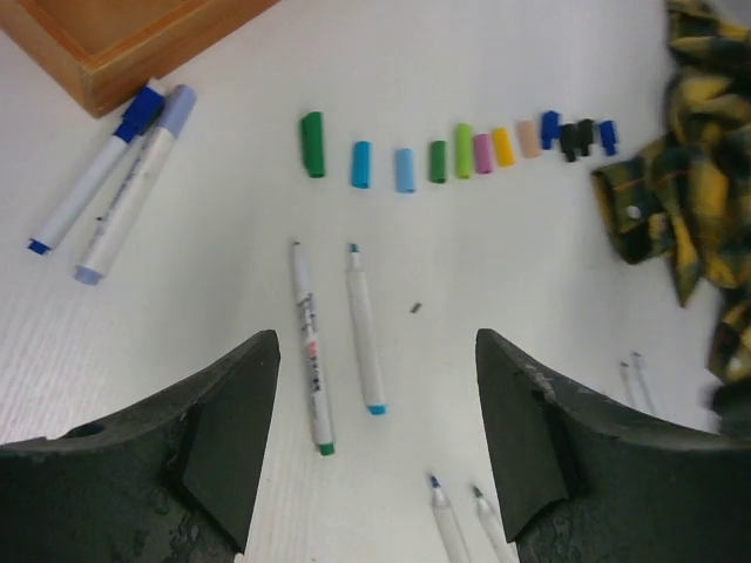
The side-to-side move that centers the gripper on the light blue cap near (87, 276) is 0.143 m left.
Measured along the approach axis, the fingertips are short of the light blue cap near (87, 276) by 0.066 m.
